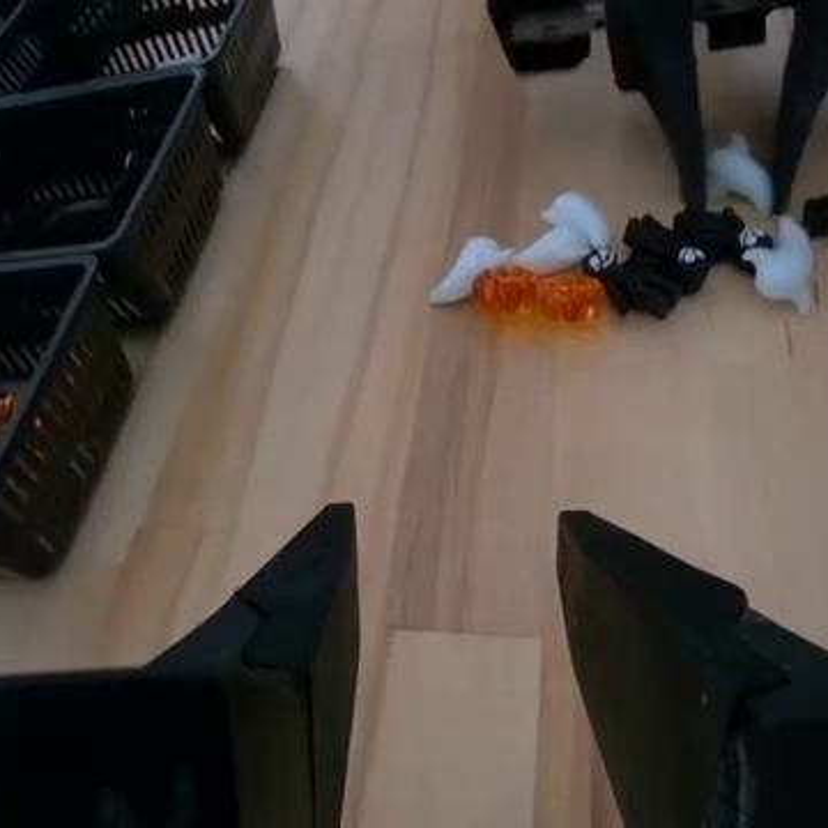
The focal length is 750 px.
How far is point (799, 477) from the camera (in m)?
0.200
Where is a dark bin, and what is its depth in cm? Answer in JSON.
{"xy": [67, 44], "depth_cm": 41.9}
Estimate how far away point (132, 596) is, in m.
0.229
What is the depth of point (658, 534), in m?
0.200
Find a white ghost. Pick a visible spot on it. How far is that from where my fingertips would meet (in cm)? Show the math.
Where the fingertips would meet: at (497, 551), depth ≈ 11.0 cm
White ghost: at (737, 173), depth ≈ 25.9 cm
Forward = object depth - fingertip depth = 25.9 - 11.0 = 14.9 cm
Right of the fingertips ≈ 9.7 cm
Down from the fingertips ≈ -10.6 cm
Total distance = √(forward² + right² + down²) = √(14.9² + 9.7² + (-10.6)²) = 20.7 cm
